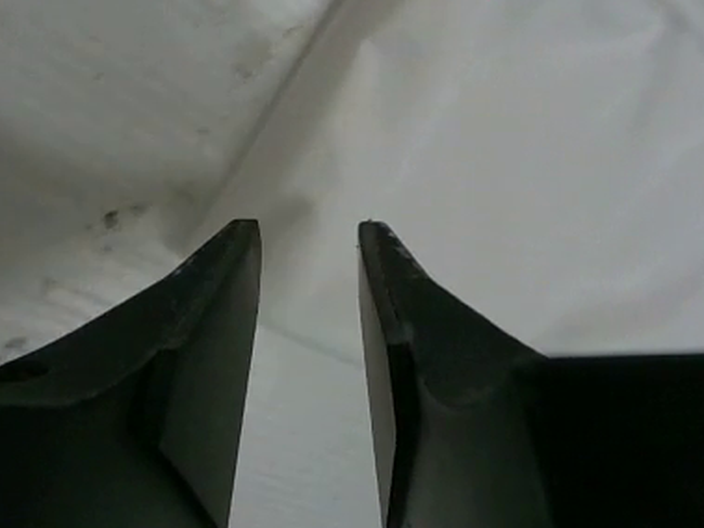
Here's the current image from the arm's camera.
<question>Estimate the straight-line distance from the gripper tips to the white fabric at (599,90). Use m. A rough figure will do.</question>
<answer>0.11</answer>
